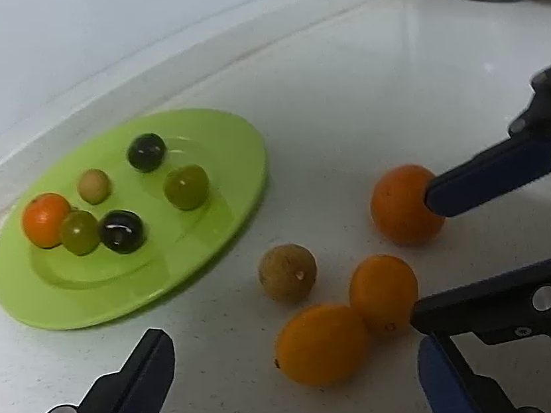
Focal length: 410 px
If this photo were flipped vertically, which side would the orange at (382, 293) be on, right or left? right
To push the orange at (382, 293) off the farther of the photo's left and right edges, which side of it do I poke, right or left? right
Which half of the photo should I crop off to keep the green plate at (54, 290), left or right? right
